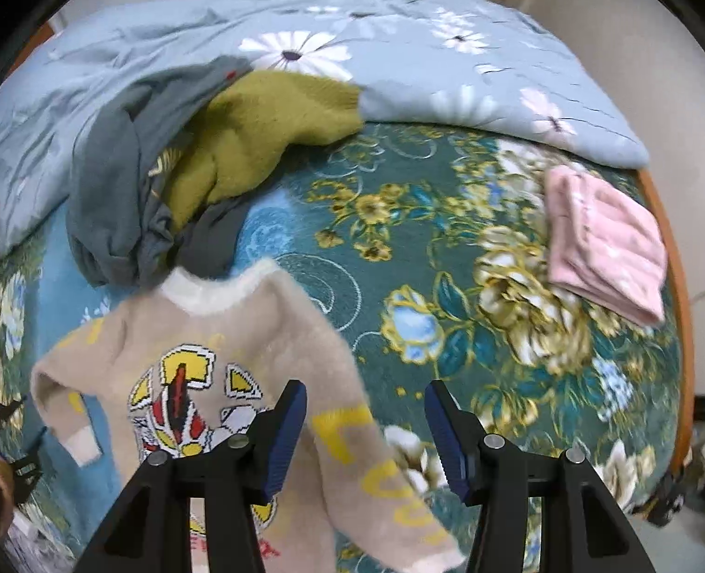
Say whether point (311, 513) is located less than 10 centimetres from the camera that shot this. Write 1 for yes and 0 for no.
0
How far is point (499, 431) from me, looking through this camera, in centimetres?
28.7 centimetres.
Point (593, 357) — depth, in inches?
12.3 inches.
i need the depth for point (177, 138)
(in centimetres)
24.1 centimetres.
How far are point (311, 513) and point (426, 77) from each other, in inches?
23.8 inches.
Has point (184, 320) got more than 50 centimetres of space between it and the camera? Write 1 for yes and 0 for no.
0
